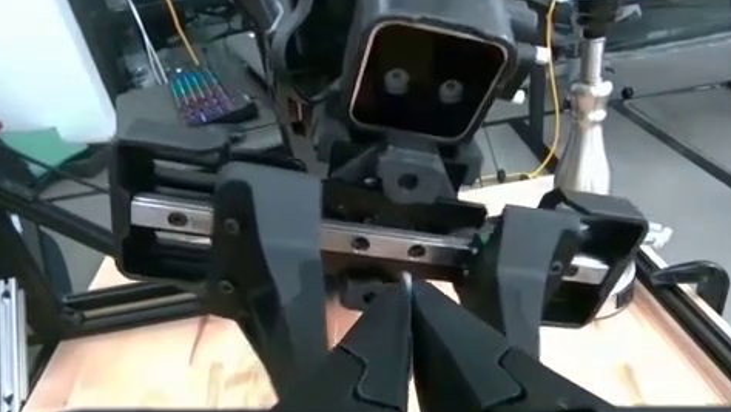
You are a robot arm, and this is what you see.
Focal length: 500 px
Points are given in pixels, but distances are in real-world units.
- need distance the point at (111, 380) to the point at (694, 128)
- Close to 296.4 centimetres.
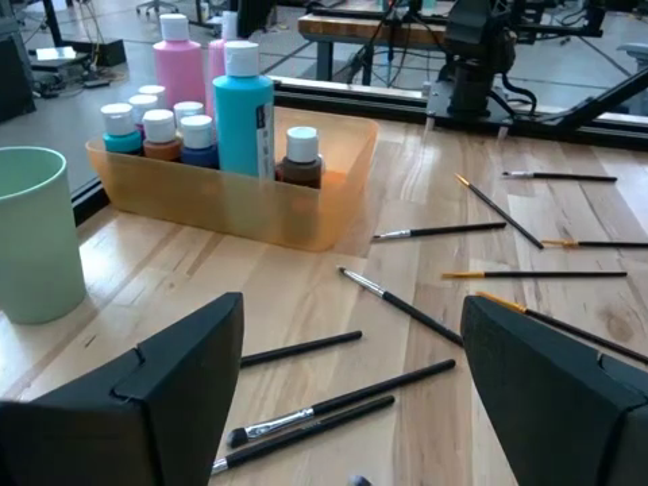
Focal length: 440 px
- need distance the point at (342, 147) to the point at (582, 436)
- Close to 47.6 centimetres.
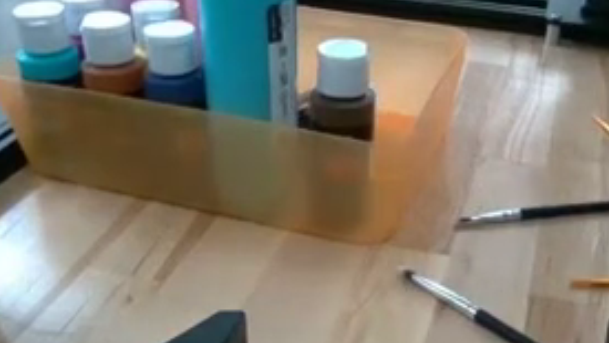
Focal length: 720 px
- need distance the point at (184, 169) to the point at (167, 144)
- Close to 1.7 centimetres.
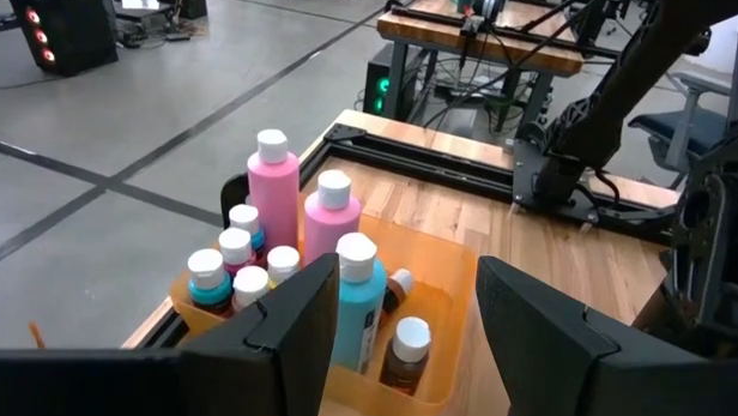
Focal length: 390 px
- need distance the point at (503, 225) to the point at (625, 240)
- Close to 18.6 centimetres.
